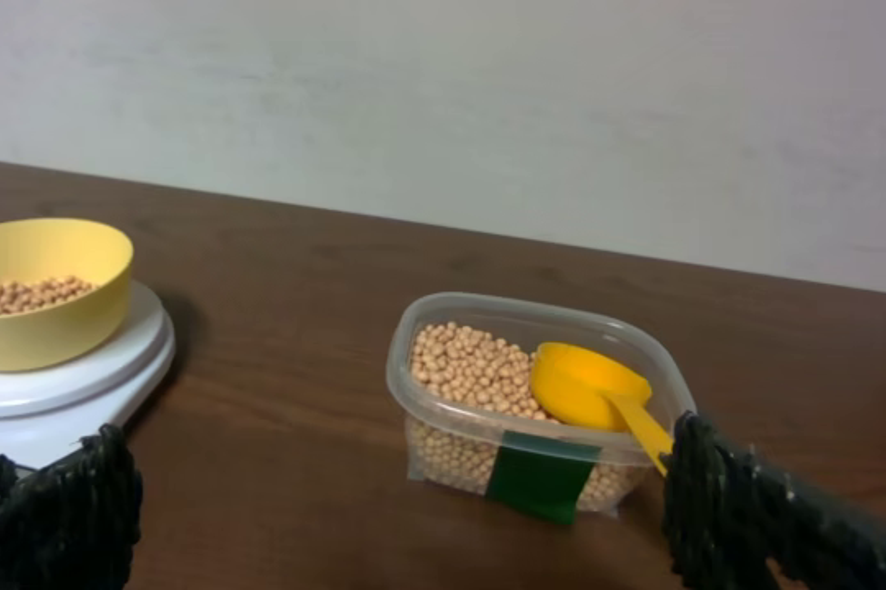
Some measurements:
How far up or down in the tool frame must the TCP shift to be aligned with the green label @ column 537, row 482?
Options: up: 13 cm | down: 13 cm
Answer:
down: 13 cm
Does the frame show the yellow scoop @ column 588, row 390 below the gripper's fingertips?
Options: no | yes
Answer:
no
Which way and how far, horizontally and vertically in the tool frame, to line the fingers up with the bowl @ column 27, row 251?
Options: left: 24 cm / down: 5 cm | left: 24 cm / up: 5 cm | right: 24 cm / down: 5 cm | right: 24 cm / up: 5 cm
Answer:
left: 24 cm / down: 5 cm
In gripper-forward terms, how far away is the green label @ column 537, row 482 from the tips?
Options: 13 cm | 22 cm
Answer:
13 cm
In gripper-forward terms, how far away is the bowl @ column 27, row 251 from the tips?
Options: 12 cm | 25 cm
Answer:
25 cm
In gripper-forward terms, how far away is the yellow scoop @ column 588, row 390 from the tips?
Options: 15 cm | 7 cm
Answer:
15 cm
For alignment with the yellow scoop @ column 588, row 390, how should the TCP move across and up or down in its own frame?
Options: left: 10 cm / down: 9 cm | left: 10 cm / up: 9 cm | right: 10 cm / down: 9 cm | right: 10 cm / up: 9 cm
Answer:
right: 10 cm / down: 9 cm
